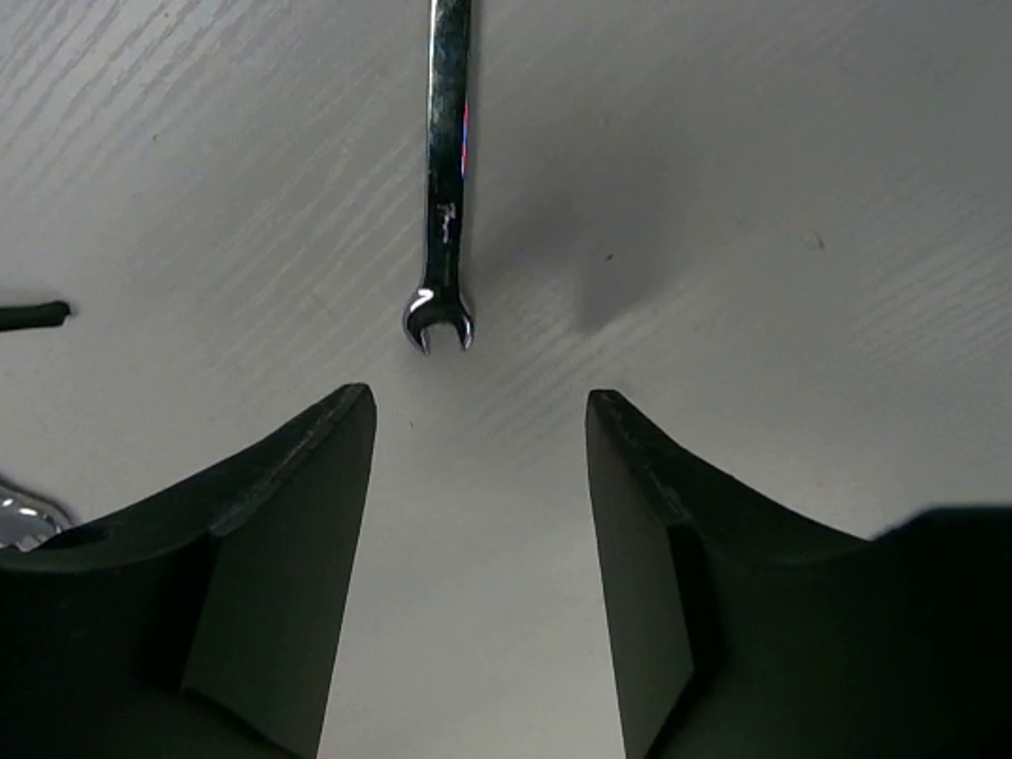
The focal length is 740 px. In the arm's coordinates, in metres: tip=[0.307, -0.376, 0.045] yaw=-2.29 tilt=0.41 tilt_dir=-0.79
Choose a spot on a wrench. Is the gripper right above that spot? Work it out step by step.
Wrench: at (440, 306)
Going straight down, the gripper lands at: (478, 358)
Offset right in the image: about -0.008 m
Offset up in the image: about 0.014 m
Image right, in the arm's axes = (cos(yaw), sin(yaw)) = (cos(-2.29), sin(-2.29)) = (-0.659, -0.752)
Image up, in the arm's axes = (-sin(yaw), cos(yaw)) = (0.752, -0.659)
Move = offset right * image right + offset up * image up = -0.008 * (-0.659, -0.752) + 0.014 * (0.752, -0.659) = (0.016, -0.003) m
New position = tip + move = (0.307, -0.376) + (0.016, -0.003) = (0.323, -0.379) m
Length of the move = sqrt(0.016^2 + (-0.003)^2) = 0.016 m
Lined up (within 0.02 m)? 0.016 < 0.02, so yes
